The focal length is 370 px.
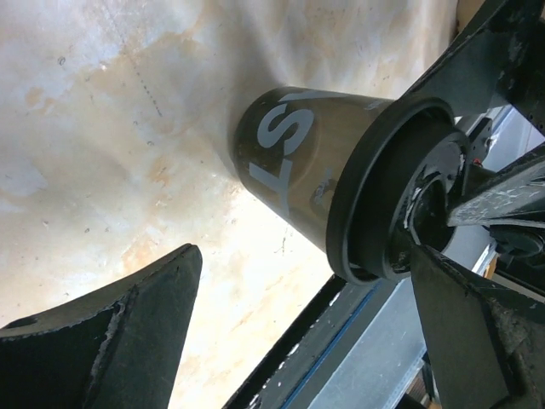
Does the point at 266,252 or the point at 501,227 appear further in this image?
the point at 501,227

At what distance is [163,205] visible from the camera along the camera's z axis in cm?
19.3

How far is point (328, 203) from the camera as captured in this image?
0.147m

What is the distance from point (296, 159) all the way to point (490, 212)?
88mm

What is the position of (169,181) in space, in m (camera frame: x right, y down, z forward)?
(-0.051, -0.011, 0.189)

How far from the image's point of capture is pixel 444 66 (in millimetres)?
189

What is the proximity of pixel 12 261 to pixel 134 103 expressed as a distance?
80 millimetres

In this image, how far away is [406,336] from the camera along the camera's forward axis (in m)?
0.604

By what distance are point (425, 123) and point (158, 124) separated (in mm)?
117

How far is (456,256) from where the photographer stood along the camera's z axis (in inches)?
24.41

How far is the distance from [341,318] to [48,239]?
0.314 metres

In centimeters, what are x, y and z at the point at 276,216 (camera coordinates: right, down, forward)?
(0.3, 0.9, 25.9)

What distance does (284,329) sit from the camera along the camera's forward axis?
13.01 inches

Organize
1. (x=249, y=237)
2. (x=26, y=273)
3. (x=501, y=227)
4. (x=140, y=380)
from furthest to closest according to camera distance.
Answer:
1. (x=501, y=227)
2. (x=249, y=237)
3. (x=26, y=273)
4. (x=140, y=380)

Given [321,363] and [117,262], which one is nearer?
[117,262]

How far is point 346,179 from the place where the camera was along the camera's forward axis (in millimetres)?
136

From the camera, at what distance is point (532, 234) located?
14.03 inches
